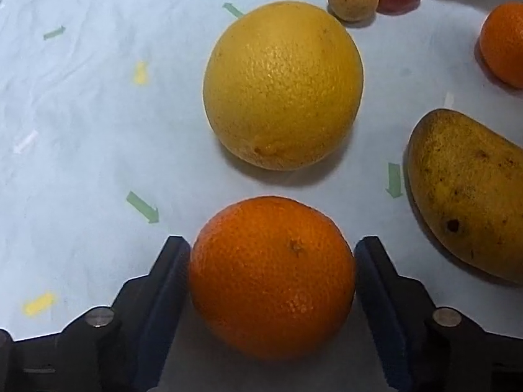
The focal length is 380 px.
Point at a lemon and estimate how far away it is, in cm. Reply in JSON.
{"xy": [285, 71], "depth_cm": 10.5}
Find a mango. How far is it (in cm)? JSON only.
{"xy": [492, 203], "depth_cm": 10.3}
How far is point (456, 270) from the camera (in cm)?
12.2
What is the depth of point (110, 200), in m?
0.135
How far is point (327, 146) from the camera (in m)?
0.119
